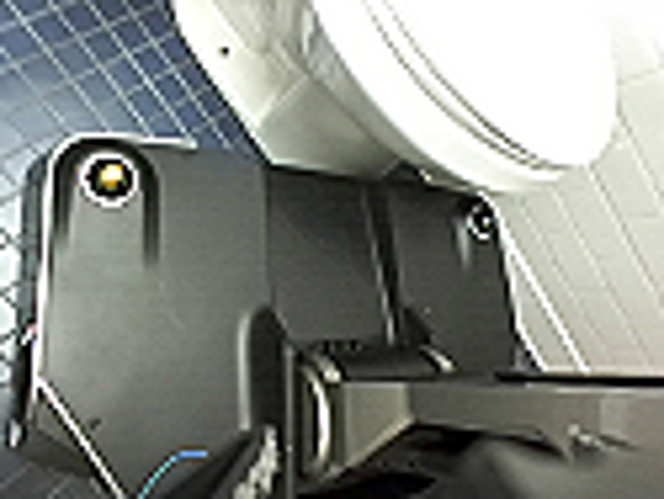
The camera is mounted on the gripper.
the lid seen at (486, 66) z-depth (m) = 0.515
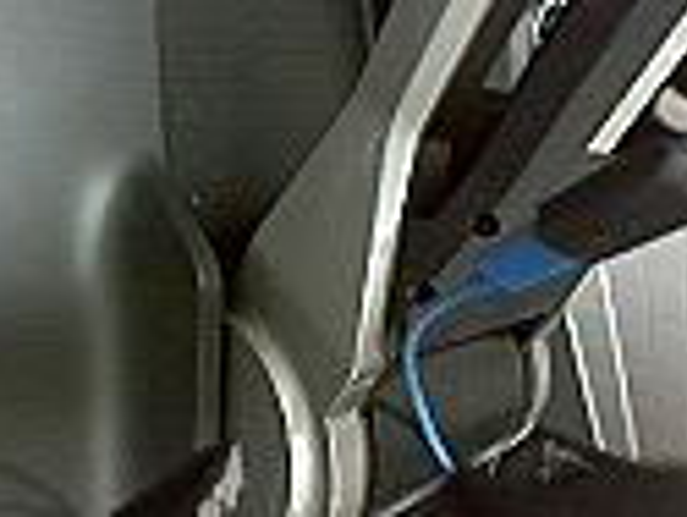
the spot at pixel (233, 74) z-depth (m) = 0.282
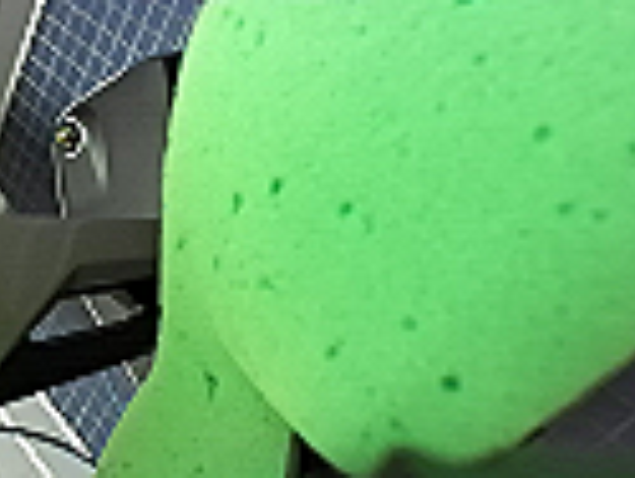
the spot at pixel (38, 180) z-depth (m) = 1.029
